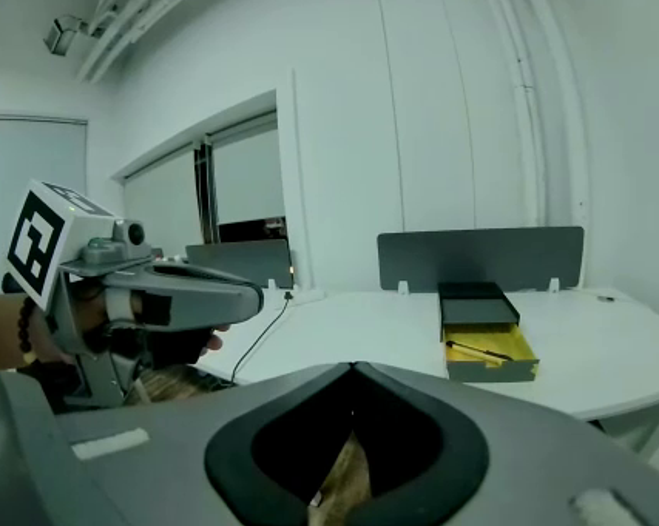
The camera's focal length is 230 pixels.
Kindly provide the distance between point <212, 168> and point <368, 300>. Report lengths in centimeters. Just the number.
142.3

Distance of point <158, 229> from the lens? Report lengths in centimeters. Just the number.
185.9

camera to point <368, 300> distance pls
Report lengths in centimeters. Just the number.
91.1

